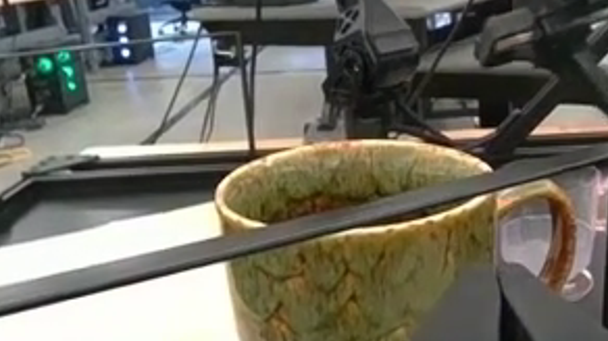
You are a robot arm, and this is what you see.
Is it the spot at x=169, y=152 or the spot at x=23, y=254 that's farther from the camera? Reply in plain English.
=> Probably the spot at x=169, y=152.
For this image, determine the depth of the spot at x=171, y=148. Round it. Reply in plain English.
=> Around 34 in.
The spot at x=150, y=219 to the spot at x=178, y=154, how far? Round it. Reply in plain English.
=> Somewhere around 11 in.
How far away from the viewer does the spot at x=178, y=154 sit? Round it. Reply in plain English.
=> The camera is 33 in from the spot at x=178, y=154.
